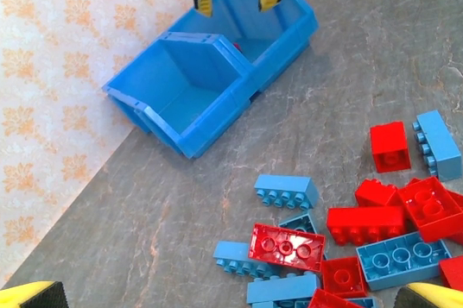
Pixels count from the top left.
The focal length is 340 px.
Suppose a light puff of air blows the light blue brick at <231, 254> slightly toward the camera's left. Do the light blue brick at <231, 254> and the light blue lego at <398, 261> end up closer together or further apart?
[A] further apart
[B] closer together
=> [A]
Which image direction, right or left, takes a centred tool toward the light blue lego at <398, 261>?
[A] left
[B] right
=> [B]
